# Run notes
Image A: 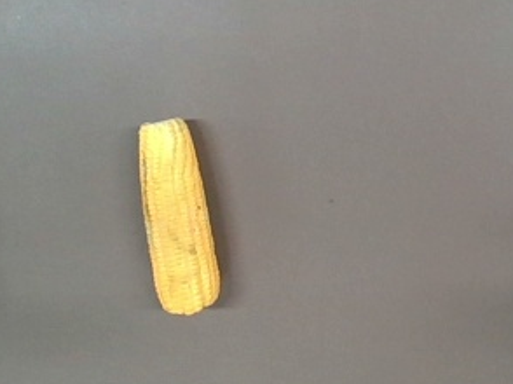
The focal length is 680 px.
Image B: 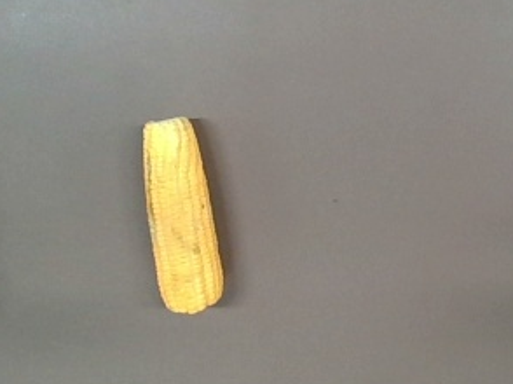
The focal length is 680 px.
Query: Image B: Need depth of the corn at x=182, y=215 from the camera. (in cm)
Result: about 52.2 cm
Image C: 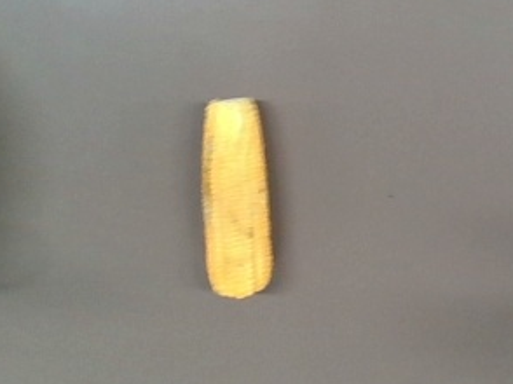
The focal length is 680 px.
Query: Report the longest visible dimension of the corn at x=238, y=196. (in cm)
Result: about 15.2 cm
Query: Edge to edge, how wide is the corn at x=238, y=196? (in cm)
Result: about 5.3 cm
